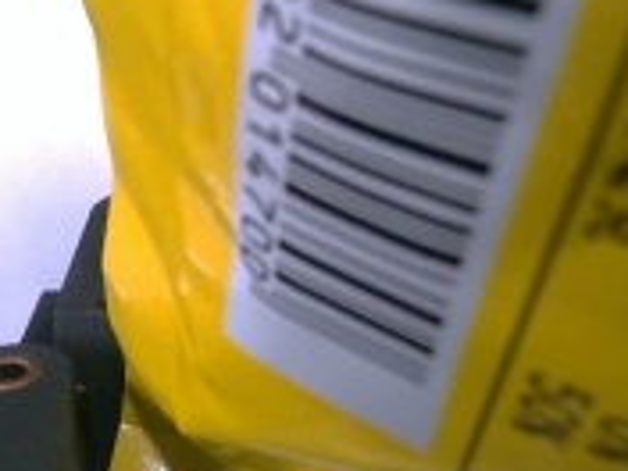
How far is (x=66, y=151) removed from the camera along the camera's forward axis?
260 mm

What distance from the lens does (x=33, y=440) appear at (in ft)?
0.229

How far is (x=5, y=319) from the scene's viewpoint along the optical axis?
226 mm

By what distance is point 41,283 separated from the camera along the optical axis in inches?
9.09

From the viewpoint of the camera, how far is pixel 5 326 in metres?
0.225

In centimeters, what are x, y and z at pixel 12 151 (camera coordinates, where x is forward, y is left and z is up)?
(26.6, 10.8, 3.0)

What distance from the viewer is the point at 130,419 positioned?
0.285ft

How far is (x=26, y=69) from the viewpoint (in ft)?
0.949

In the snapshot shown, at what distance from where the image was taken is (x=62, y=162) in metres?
0.258

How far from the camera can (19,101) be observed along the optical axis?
11.02 inches
